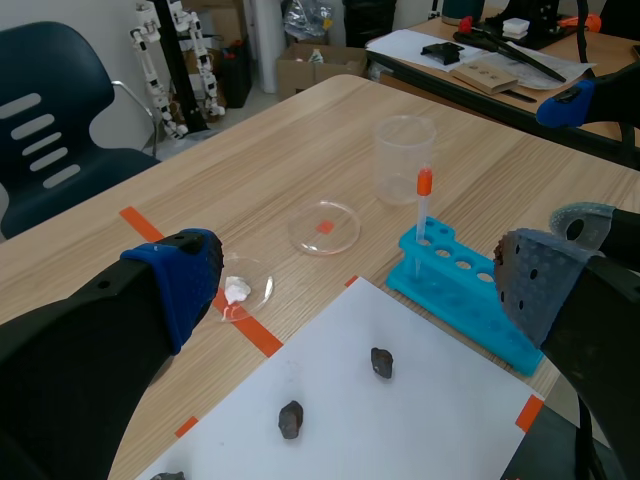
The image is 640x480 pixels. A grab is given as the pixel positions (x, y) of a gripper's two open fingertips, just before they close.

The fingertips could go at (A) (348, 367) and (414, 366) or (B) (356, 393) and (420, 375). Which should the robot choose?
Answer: A

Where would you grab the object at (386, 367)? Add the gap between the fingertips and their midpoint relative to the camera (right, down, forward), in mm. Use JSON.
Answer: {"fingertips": [[359, 365], [402, 365]], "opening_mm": 39, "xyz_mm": [53, 109, 362]}

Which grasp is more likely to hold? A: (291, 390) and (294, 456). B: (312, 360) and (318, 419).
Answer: A

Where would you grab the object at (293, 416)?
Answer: [[268, 420], [315, 422]]

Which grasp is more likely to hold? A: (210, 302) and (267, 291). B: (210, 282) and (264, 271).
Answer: A

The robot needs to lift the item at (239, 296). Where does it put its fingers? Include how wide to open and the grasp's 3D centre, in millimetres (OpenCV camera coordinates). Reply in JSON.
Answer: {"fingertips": [[216, 299], [259, 284]], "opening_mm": 48, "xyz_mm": [-93, 49, 430]}

